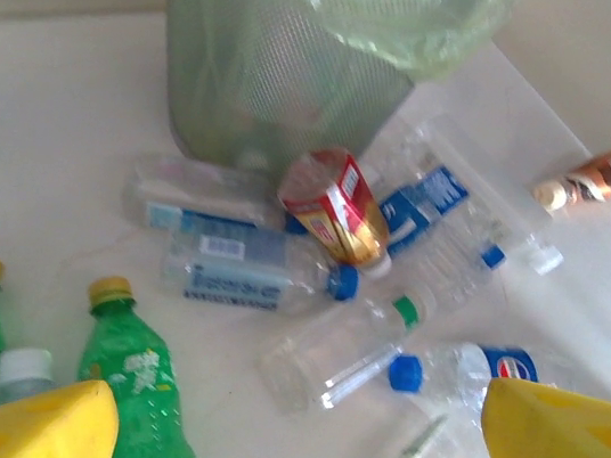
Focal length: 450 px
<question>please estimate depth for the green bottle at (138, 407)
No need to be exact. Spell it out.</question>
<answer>twenty-seven centimetres</answer>
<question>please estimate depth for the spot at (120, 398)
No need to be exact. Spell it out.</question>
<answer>twenty-six centimetres</answer>
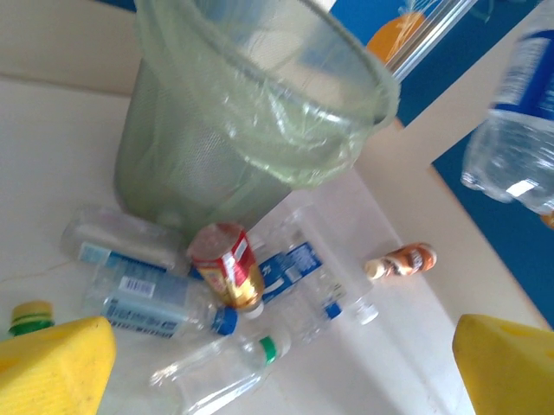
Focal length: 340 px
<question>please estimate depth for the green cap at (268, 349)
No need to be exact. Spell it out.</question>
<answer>thirty-nine centimetres</answer>
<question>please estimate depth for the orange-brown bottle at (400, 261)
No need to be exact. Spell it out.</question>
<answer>sixty-four centimetres</answer>
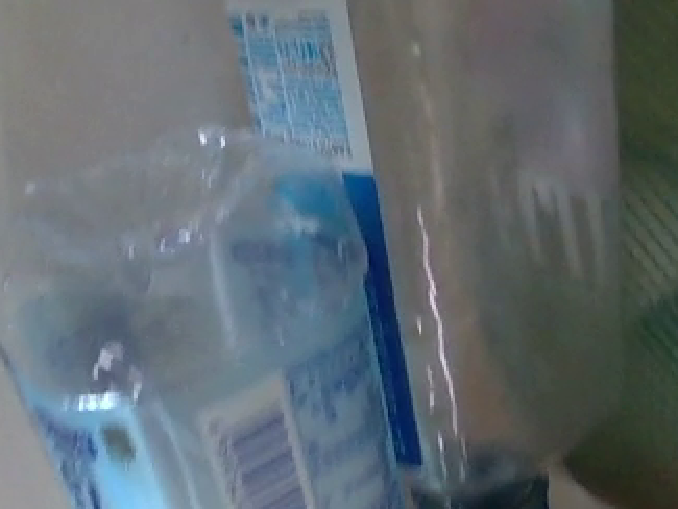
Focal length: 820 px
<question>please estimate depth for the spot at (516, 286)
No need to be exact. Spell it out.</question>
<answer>sixteen centimetres</answer>
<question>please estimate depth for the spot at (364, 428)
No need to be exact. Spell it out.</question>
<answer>thirteen centimetres</answer>
